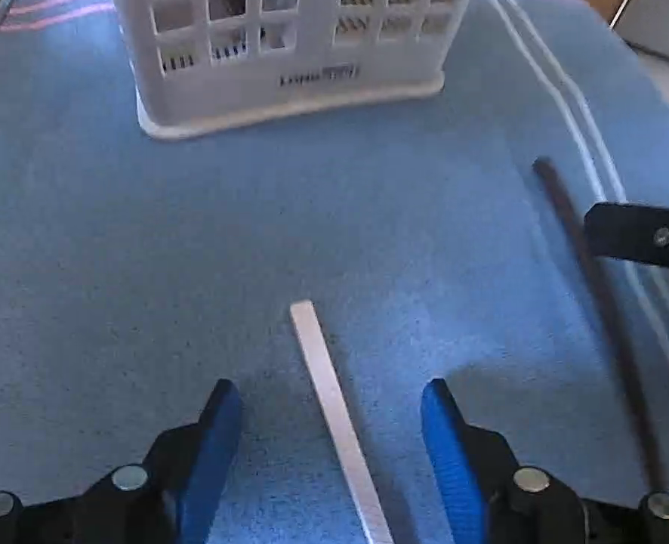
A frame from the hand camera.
Under 7 cm from the camera, pixel (371, 310)? Yes or no? no
What's the camera depth reading for pixel (477, 507)? (Unit: centimeters) 7.3 cm
Work out whether pixel (183, 133) or pixel (255, 310) is the more distant one. pixel (183, 133)
Distance between pixel (371, 310) and pixel (384, 236) please
(Unit: centimeters) 2.7 cm
